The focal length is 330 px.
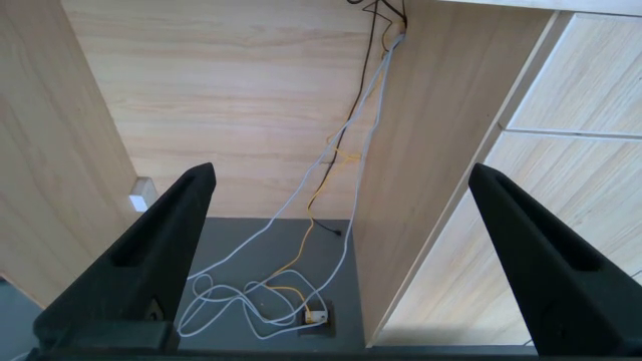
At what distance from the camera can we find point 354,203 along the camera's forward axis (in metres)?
1.165

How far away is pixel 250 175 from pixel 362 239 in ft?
1.334

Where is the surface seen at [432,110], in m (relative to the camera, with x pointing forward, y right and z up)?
(0.572, 0.189, 0.135)

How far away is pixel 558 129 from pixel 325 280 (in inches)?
32.82

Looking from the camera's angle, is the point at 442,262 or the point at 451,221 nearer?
the point at 451,221

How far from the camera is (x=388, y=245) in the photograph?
31.20 inches

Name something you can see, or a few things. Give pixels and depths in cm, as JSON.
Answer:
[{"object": "dark floor", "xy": [336, 286], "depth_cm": 108.2}]

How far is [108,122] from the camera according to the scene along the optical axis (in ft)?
2.911

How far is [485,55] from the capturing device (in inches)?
16.74

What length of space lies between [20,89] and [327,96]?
24.55 inches

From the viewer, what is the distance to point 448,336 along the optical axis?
839 millimetres

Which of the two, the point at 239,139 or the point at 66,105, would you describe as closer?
the point at 66,105

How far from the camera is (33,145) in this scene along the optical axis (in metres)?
0.650

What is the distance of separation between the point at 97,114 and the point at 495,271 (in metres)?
0.960

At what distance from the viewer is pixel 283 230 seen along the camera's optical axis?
119.1cm

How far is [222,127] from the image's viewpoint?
0.942m

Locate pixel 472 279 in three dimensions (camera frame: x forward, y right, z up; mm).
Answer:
(625, 280, -163)

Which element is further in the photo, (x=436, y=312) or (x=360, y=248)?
(x=360, y=248)
